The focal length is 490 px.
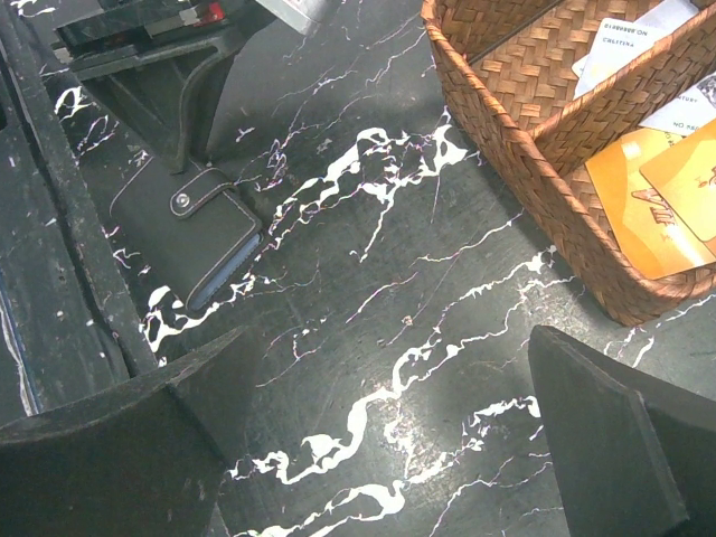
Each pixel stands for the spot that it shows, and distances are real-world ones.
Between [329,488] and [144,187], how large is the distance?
0.248 metres

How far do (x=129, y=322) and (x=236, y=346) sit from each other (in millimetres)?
265

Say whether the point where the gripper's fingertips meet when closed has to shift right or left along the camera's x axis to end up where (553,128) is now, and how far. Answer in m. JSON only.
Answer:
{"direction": "right", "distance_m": 0.075}

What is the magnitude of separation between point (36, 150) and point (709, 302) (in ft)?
1.648

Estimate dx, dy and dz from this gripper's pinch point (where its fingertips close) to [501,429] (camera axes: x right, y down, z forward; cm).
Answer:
(6.8, 6.8, 11.1)

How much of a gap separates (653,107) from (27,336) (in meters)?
0.455

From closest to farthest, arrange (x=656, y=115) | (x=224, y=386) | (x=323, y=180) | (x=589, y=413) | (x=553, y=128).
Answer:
(x=589, y=413)
(x=224, y=386)
(x=553, y=128)
(x=656, y=115)
(x=323, y=180)

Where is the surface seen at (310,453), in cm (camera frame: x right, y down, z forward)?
(-2.8, 11.1, 29.3)

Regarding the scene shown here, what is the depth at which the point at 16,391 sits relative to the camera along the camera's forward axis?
1.222ft

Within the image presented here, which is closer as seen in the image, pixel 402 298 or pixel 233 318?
pixel 402 298

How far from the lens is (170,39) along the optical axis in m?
0.261

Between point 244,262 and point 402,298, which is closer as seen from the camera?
point 402,298

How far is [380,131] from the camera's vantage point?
12.70 inches

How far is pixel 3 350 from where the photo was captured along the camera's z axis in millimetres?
385

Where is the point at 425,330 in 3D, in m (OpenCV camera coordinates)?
(0.041, 0.037, 0.285)

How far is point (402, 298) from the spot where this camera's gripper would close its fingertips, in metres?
0.146

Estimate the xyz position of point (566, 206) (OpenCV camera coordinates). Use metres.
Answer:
(0.090, -0.027, 0.202)

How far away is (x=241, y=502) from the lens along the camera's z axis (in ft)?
0.985

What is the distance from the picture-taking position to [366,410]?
287mm

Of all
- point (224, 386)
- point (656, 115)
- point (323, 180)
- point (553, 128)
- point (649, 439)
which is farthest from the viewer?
point (323, 180)

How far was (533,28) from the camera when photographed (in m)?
0.298

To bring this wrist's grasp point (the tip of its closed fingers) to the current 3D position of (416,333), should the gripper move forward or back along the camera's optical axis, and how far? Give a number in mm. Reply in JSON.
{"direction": "forward", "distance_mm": 138}

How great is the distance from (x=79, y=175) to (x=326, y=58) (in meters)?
0.217

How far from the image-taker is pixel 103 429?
0.247 ft

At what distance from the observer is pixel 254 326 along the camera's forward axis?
0.323 m

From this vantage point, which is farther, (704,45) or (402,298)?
(402,298)
